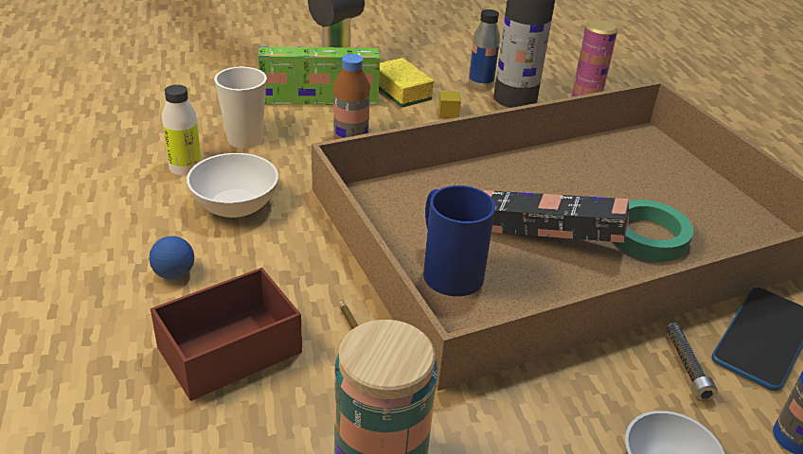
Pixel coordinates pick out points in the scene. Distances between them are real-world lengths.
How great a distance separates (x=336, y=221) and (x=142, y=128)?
393 mm

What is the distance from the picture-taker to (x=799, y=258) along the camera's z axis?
100.6 centimetres

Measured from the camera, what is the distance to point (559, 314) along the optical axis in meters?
0.86

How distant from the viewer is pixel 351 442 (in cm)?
69.3

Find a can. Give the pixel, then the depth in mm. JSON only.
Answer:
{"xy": [595, 58], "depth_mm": 1328}

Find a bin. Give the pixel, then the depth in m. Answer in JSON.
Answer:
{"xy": [223, 323], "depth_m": 0.902}

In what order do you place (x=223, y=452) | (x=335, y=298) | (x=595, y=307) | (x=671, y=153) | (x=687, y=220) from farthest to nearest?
(x=671, y=153) > (x=687, y=220) > (x=335, y=298) > (x=595, y=307) > (x=223, y=452)

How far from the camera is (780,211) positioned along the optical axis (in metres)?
1.12

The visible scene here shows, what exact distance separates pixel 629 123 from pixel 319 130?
0.51m

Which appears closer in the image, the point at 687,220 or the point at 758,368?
the point at 758,368

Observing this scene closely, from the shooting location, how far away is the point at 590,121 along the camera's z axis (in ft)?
4.18

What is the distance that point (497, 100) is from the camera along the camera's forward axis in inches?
53.80

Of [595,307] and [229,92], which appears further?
[229,92]

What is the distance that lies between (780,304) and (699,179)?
28.2cm

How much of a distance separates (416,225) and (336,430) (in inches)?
16.12

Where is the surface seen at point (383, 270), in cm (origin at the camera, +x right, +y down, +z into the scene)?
(-2.1, 5.1, 92.4)

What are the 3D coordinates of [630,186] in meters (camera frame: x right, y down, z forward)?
(0.337, -0.059, 1.175)

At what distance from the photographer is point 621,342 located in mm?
918

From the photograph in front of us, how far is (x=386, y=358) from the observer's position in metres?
0.67
